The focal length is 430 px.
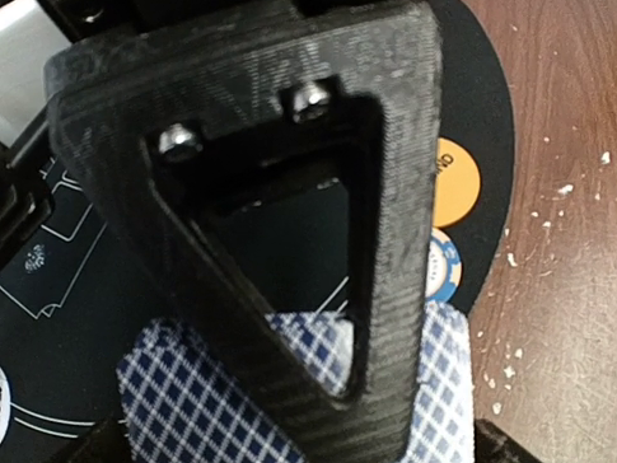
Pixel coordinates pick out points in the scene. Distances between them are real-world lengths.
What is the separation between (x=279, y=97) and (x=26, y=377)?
0.225 meters

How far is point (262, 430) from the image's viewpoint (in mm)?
69

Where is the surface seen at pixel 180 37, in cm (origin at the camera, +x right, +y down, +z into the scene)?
(-1.9, -3.0, 5.9)

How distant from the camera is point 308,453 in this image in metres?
0.065

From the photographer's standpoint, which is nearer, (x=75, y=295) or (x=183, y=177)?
(x=183, y=177)

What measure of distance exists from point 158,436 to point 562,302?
0.158 meters

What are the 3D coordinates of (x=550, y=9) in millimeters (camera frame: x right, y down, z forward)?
(164, -147, 231)

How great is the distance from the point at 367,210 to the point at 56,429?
0.201 metres

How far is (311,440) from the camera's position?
0.066 meters

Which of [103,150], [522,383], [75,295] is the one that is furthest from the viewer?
[75,295]

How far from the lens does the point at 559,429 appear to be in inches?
5.25

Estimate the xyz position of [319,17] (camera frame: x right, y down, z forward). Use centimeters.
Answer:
(0.2, -3.3, 6.0)

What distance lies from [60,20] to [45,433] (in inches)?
8.06

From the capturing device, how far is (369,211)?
0.069 m

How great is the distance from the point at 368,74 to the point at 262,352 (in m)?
0.046

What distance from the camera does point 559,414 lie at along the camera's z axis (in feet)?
0.446

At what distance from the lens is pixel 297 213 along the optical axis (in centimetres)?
20.0

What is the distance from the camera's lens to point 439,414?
7.0 cm

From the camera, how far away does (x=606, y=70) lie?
0.199m

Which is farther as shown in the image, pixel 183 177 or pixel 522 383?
pixel 522 383

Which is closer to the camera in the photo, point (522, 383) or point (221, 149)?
point (221, 149)

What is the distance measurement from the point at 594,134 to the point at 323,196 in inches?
5.73

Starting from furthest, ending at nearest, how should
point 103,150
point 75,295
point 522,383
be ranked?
point 75,295
point 522,383
point 103,150
